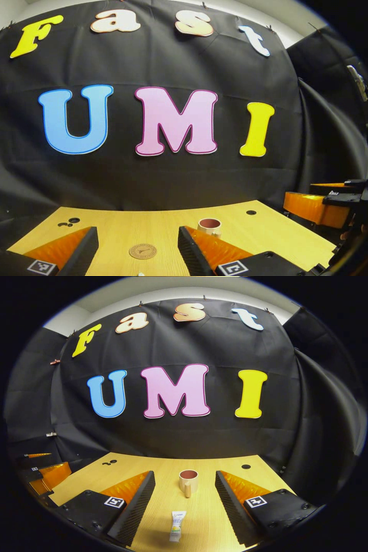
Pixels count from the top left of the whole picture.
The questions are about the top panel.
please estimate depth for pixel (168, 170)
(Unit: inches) 27.5in.
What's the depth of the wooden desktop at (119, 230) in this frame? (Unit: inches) 19.4in.
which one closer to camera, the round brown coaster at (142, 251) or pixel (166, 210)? The round brown coaster at (142, 251).
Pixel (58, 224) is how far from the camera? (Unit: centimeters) 42.4cm.
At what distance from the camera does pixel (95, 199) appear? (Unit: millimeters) 608mm.
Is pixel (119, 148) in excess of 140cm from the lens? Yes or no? No.
